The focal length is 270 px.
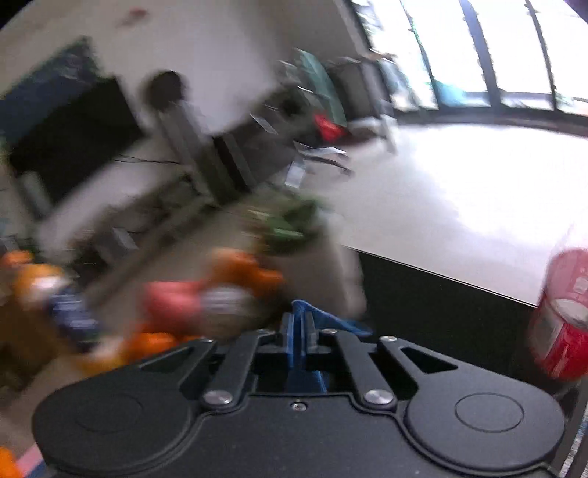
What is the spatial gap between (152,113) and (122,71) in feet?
1.742

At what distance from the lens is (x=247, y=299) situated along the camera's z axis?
36.4 centimetres

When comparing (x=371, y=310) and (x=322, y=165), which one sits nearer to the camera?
(x=371, y=310)

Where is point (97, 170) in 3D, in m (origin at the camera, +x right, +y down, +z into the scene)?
(-1.625, -0.677, 1.692)

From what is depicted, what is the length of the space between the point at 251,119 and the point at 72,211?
1697mm

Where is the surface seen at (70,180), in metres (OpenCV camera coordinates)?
(-1.844, -0.589, 1.562)

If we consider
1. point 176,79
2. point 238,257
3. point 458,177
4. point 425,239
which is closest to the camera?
point 238,257

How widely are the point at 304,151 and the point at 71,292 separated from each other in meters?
1.881

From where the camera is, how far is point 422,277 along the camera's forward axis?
33.9 centimetres

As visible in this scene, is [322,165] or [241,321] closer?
[241,321]

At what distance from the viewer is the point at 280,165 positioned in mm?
2239

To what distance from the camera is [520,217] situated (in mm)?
847

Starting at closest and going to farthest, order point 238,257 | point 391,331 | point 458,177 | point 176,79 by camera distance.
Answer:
point 391,331 → point 238,257 → point 458,177 → point 176,79

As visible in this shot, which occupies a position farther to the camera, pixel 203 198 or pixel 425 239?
pixel 203 198

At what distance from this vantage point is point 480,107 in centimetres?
168.8

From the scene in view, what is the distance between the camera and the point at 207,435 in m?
0.043

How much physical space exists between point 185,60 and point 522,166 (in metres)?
2.716

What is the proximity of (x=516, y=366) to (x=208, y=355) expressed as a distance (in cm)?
27.2

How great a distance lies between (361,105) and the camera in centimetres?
243.5

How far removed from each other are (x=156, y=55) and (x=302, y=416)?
275.1 cm

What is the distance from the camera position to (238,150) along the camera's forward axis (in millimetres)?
2017

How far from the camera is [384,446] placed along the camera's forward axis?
4.1cm

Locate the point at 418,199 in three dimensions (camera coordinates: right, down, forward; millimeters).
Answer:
(576, -264, 1227)
